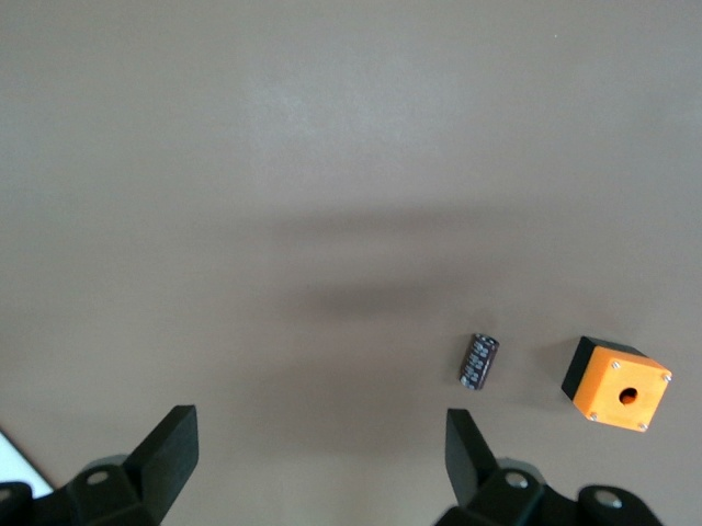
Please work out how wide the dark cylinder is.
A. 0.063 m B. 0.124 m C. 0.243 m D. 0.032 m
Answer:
D.
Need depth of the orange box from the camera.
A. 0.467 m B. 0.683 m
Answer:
A.
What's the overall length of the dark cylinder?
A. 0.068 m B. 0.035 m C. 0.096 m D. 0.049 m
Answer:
A.
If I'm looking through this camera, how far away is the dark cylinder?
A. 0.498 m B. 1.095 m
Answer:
A.
